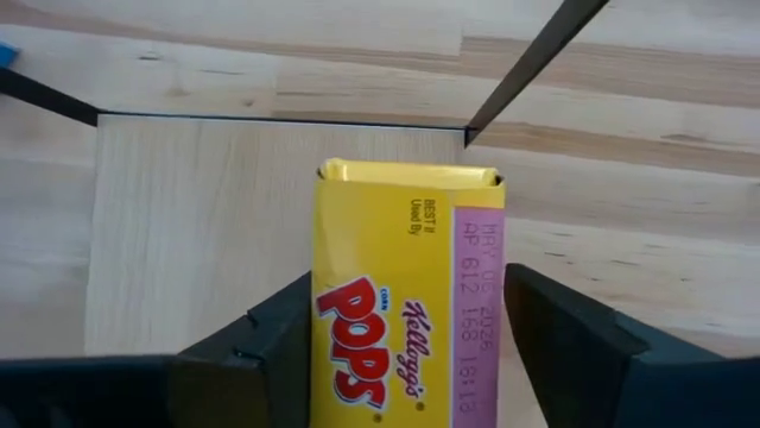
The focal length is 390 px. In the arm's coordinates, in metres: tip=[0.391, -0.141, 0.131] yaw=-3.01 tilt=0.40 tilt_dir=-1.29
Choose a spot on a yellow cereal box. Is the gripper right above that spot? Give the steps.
Yellow cereal box: at (409, 345)
Where the gripper would land: (425, 280)
Error right in the picture ≈ -0.004 m
Error up in the picture ≈ -0.010 m
Picture right, in the arm's axes = (cos(yaw), sin(yaw)) = (cos(-3.01), sin(-3.01)) = (-0.991, -0.131)
Picture up, in the arm's axes = (-sin(yaw), cos(yaw)) = (0.131, -0.991)
Move = error right · picture right + error up · picture up = -0.004 · (-0.991, -0.131) + (-0.010) · (0.131, -0.991) = (0.003, 0.010) m
Goal = tip + move = (0.391, -0.141) + (0.003, 0.010) = (0.394, -0.131) m
Length of the move = √(0.003² + 0.010²) = 0.010 m
Lined up (within 0.02 m)? 0.010 < 0.02, so yes
